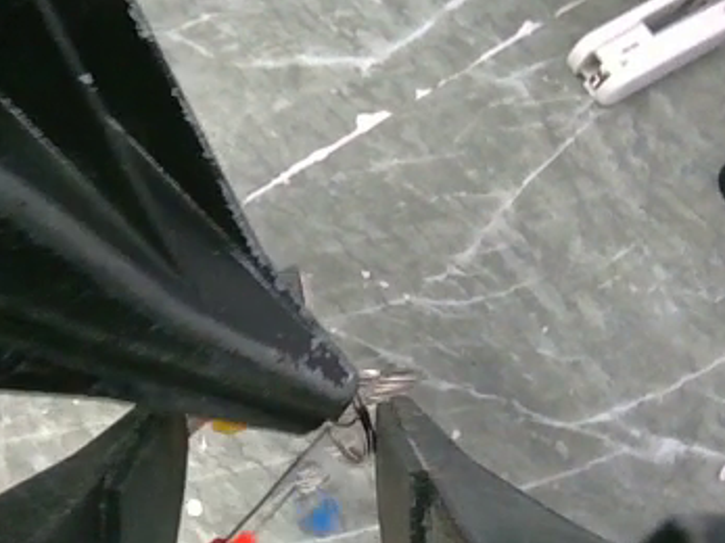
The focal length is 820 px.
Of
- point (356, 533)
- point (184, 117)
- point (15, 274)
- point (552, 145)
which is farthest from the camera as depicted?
point (552, 145)

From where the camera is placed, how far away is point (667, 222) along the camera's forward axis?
469 millimetres

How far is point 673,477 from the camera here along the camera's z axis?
1.361ft

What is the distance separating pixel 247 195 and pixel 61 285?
343 mm

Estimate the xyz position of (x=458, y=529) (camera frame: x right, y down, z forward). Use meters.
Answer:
(0.010, 0.026, 0.082)

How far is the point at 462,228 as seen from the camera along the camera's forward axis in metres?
0.447

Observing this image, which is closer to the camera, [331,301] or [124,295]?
[124,295]

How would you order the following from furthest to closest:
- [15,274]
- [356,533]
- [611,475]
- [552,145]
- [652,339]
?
[552,145] → [652,339] → [611,475] → [356,533] → [15,274]

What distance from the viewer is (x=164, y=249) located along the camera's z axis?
116 millimetres

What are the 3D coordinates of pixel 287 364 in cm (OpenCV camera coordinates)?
(-1.1, 1.4, 12.3)

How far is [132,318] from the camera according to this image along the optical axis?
103 mm

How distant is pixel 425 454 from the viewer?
11.2 centimetres

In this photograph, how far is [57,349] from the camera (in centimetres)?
10.3

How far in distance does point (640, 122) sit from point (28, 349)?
45.1 cm

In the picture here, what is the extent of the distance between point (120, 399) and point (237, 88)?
14.37 inches

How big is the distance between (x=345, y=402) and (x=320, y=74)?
36.1cm

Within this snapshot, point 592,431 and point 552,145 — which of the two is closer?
point 592,431

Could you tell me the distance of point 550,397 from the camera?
0.420m

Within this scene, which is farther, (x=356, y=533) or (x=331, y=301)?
(x=331, y=301)

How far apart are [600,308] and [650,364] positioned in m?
0.039

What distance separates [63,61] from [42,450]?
30.0 cm

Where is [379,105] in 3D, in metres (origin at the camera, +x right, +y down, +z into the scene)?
(0.009, -0.093, 0.467)

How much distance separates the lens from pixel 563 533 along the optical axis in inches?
3.19
